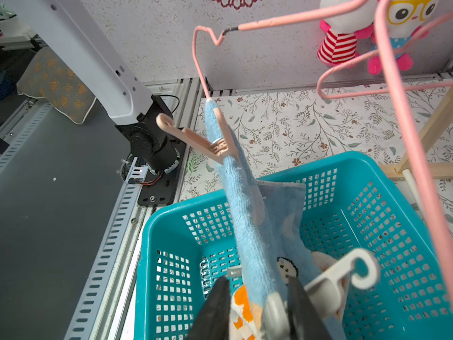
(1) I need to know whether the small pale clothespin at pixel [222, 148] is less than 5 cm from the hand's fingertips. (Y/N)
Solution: N
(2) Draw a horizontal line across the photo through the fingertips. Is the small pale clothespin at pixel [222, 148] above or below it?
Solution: above
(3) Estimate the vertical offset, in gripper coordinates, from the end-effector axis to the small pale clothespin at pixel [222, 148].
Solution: 2.7 cm up
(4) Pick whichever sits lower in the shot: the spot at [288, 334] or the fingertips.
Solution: the spot at [288, 334]
